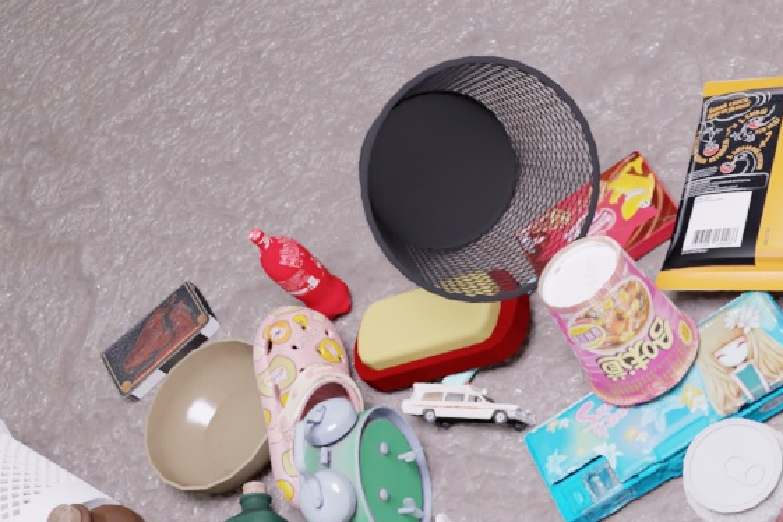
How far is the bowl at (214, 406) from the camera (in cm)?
120.1
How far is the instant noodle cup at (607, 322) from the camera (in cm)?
98.4
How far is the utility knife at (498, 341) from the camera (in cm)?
112.8
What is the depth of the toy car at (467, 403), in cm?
109.2
